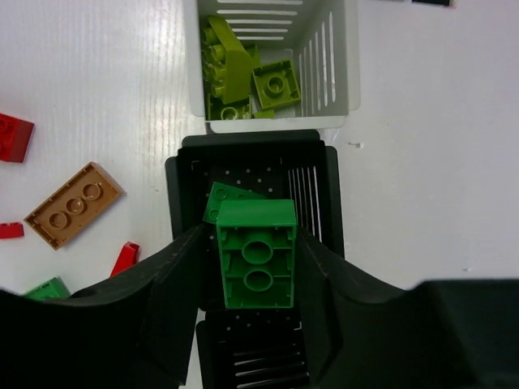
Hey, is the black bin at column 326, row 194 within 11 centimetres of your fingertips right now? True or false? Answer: True.
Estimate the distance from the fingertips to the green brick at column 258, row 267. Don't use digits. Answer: Two centimetres.
